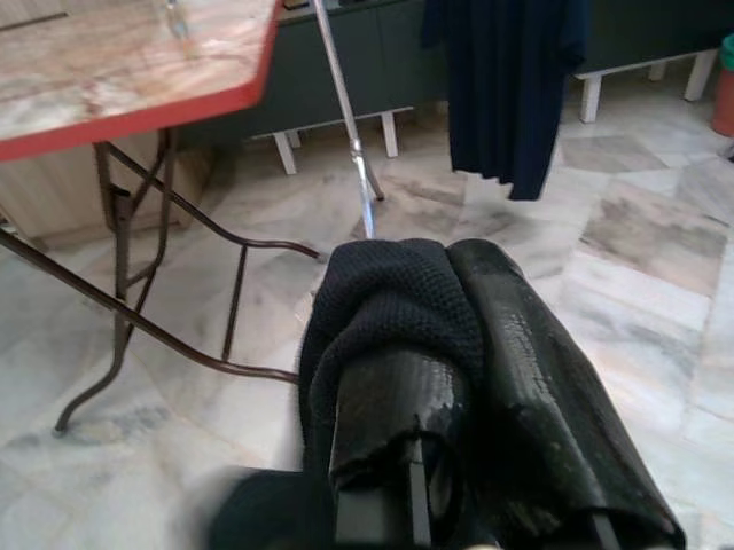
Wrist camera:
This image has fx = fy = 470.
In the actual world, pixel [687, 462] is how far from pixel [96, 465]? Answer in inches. 43.3 in
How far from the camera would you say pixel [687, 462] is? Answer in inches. 30.4 in
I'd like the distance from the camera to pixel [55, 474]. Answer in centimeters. 93.6 cm
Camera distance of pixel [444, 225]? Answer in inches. 53.4 in
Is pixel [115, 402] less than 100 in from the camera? yes
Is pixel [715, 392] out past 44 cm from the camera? yes
